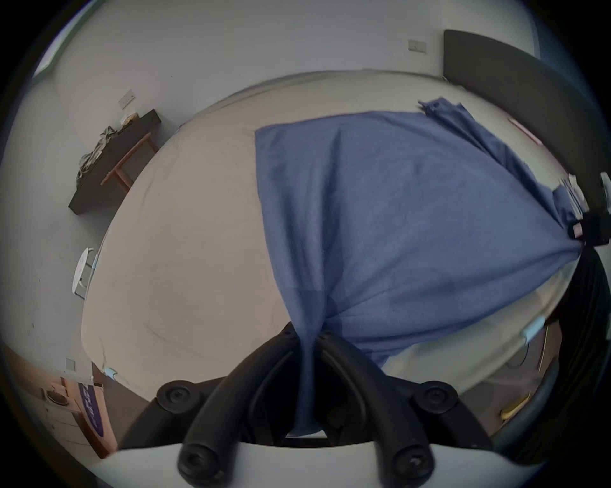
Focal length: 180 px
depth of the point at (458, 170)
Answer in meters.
0.190m

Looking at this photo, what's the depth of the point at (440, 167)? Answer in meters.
0.199m

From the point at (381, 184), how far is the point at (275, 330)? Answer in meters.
0.199m

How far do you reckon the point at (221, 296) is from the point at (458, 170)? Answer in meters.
0.356m

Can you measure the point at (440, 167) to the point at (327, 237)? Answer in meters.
0.204m

